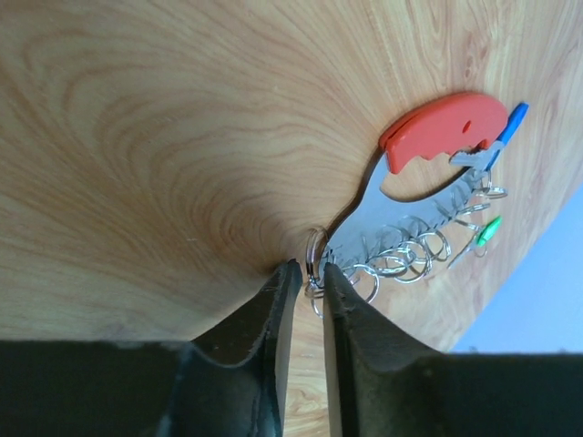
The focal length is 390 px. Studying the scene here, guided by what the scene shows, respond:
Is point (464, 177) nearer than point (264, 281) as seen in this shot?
No

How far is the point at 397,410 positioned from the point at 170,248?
77mm

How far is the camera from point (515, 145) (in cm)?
27.5

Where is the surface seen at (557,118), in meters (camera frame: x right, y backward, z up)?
(0.223, -0.318, 0.084)

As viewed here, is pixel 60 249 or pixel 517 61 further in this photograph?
pixel 517 61

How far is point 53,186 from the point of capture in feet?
0.25

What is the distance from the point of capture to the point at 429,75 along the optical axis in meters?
0.15

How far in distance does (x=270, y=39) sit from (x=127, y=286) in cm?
7.0

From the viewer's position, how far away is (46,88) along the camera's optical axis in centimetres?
6.7

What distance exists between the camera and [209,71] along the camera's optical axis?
0.09m

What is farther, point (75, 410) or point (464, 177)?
point (464, 177)

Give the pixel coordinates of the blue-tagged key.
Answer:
[514,123]

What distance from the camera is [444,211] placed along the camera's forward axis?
0.766 ft

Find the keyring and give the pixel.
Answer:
[373, 208]

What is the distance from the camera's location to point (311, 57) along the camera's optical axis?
10.2 centimetres

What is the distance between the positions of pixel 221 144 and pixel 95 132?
0.03 m

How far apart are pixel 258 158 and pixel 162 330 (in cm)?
6.0

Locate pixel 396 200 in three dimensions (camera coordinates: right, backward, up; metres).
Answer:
(0.049, -0.183, 0.008)

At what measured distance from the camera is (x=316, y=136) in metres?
0.12
